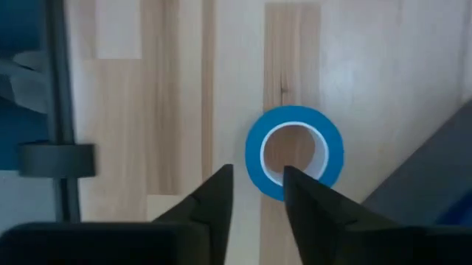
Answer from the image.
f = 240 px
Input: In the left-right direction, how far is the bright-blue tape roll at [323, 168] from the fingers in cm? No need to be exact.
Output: right 4
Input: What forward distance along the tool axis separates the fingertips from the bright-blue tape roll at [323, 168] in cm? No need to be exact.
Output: 4
